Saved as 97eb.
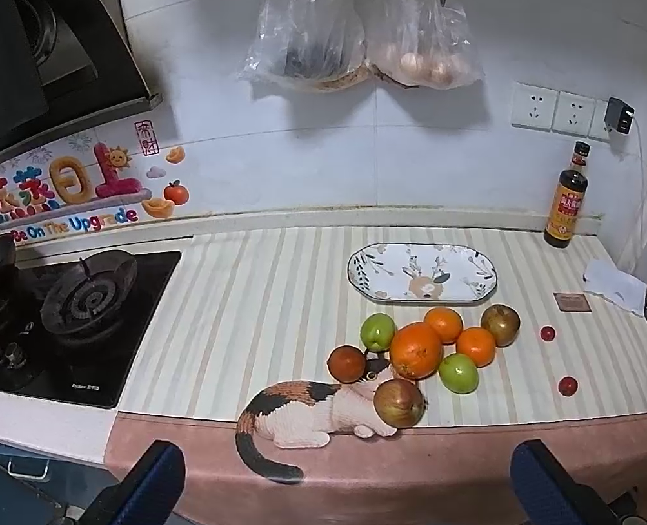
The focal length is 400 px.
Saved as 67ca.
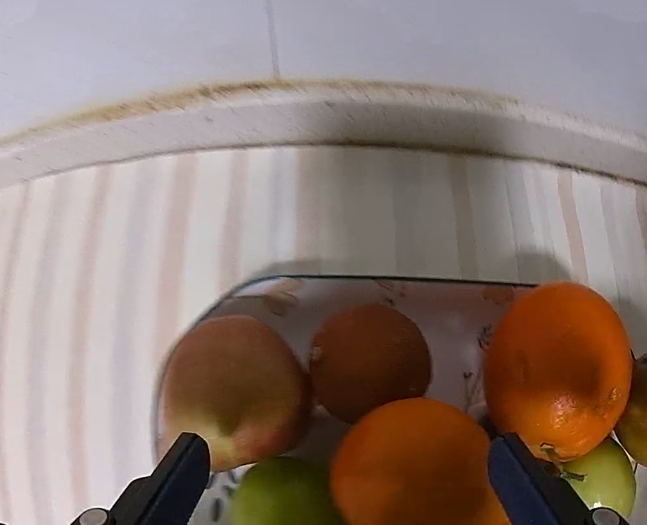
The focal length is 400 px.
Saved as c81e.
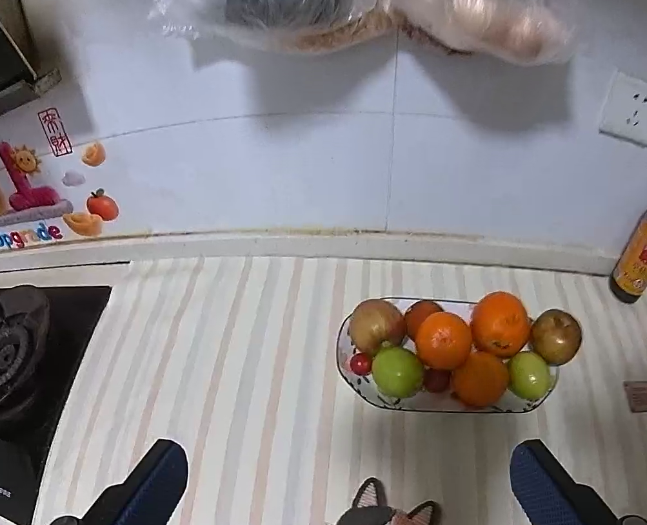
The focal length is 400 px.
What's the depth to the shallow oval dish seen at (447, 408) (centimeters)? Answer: 39.7 centimeters
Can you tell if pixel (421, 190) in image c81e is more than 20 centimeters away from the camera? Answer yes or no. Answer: Yes
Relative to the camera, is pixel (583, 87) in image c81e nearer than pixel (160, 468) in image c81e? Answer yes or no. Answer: No
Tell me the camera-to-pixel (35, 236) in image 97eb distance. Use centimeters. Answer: 93.6 centimeters
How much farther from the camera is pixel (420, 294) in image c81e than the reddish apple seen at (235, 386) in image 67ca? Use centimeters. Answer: 40.1 centimeters
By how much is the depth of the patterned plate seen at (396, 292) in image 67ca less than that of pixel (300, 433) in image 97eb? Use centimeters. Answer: 31.4 centimeters
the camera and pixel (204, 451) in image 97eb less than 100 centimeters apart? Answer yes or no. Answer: Yes
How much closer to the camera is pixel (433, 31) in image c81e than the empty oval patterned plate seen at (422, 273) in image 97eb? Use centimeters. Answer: 42.8 centimeters
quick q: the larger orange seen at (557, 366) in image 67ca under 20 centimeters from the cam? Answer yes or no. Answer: Yes
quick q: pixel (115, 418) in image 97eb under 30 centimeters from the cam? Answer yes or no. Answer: No
